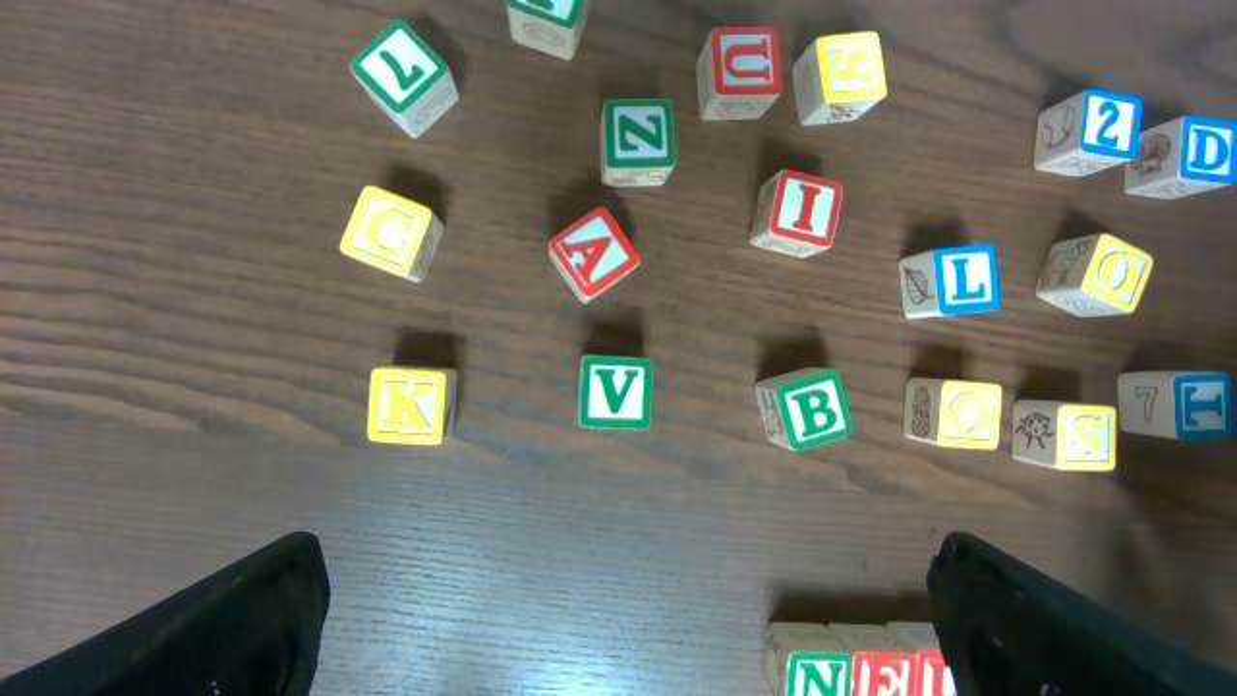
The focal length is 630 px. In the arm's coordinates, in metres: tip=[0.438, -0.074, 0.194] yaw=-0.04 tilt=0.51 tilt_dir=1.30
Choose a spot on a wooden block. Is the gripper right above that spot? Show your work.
Wooden block: pixel (839, 66)
Where the gripper would land: (566, 437)
Gap right in the picture ≈ 0.116 m
Gap up in the picture ≈ 0.166 m
Picture right, in the arm's axes = (cos(yaw), sin(yaw)) = (cos(-0.04), sin(-0.04)) = (0.999, -0.040)
Picture up, in the arm's axes = (-sin(yaw), cos(yaw)) = (0.040, 0.999)
Move = gap right * picture right + gap up * picture up = 0.116 * (0.999, -0.040) + 0.166 * (0.040, 0.999) = (0.123, 0.161) m
Target = tip + move = (0.438, -0.074) + (0.123, 0.161) = (0.561, 0.087) m
Distance to move = sqrt(0.123^2 + 0.161^2) = 0.203 m
Lined up (within 0.02 m)? 0.203 >= 0.02, so no
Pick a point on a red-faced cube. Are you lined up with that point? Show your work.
Red-faced cube: pixel (594, 258)
Where the gripper would land: (566, 437)
Gap right in the picture ≈ 0.010 m
Gap up in the picture ≈ 0.077 m
Picture right, in the arm's axes = (cos(yaw), sin(yaw)) = (cos(-0.04), sin(-0.04)) = (0.999, -0.040)
Picture up, in the arm's axes = (-sin(yaw), cos(yaw)) = (0.040, 0.999)
Move = gap right * picture right + gap up * picture up = 0.010 * (0.999, -0.040) + 0.077 * (0.040, 0.999) = (0.013, 0.077) m
Target = tip + move = (0.438, -0.074) + (0.013, 0.077) = (0.451, 0.003) m
Distance to move = sqrt(0.013^2 + 0.077^2) = 0.078 m
Lined up (within 0.02 m)? 0.078 >= 0.02, so no
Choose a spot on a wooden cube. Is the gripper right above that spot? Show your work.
Wooden cube: pixel (1096, 269)
Where the gripper would land: (566, 437)
Gap right in the picture ≈ 0.243 m
Gap up in the picture ≈ 0.081 m
Picture right, in the arm's axes = (cos(yaw), sin(yaw)) = (cos(-0.04), sin(-0.04)) = (0.999, -0.040)
Picture up, in the arm's axes = (-sin(yaw), cos(yaw)) = (0.040, 0.999)
Move = gap right * picture right + gap up * picture up = 0.243 * (0.999, -0.040) + 0.081 * (0.040, 0.999) = (0.246, 0.071) m
Target = tip + move = (0.438, -0.074) + (0.246, 0.071) = (0.684, -0.003) m
Distance to move = sqrt(0.246^2 + 0.071^2) = 0.256 m
Lined up (within 0.02 m)? 0.256 >= 0.02, so no
